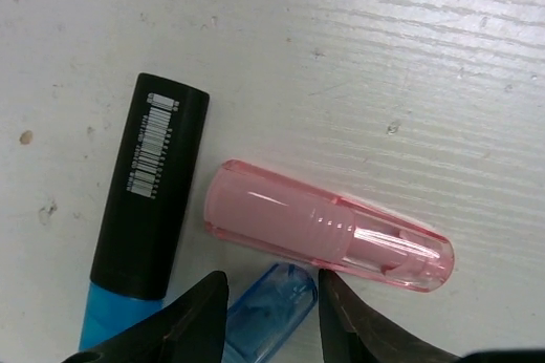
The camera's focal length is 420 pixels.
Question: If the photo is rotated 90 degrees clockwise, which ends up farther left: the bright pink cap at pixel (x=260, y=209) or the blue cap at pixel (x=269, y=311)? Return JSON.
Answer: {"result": "the blue cap"}

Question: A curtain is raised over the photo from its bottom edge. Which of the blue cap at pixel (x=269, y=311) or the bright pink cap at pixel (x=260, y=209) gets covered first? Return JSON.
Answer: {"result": "the blue cap"}

